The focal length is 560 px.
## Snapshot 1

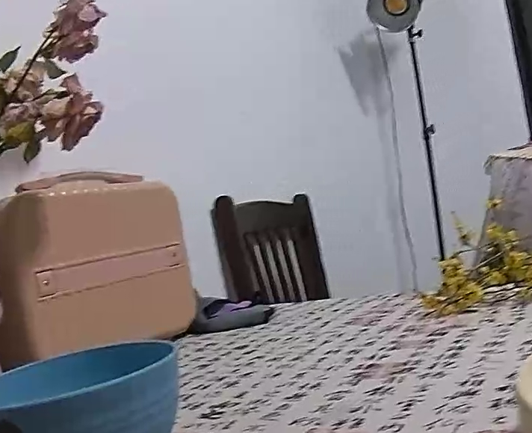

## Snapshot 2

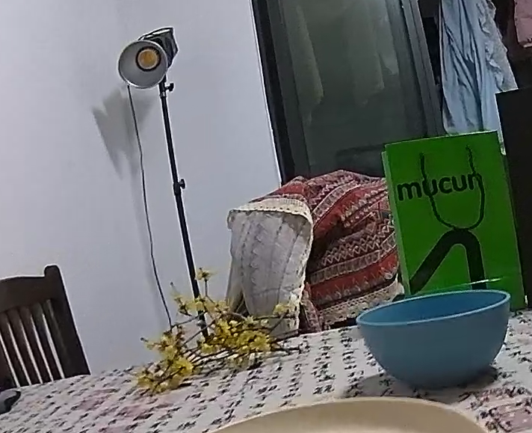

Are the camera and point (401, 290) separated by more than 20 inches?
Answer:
yes
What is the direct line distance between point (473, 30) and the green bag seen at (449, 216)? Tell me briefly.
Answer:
Straight line: 95.9 inches.
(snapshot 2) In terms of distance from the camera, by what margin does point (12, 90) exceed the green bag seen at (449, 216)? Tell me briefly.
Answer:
Around 28.8 inches, I think.
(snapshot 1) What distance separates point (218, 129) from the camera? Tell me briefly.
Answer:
Looks like 53.6 inches.
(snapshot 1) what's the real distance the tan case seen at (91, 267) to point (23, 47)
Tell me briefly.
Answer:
Around 18.6 inches.
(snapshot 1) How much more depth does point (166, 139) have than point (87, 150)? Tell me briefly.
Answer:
Point (166, 139) is farther by 7.2 inches.
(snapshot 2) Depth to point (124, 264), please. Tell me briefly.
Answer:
83.8 inches from the camera.
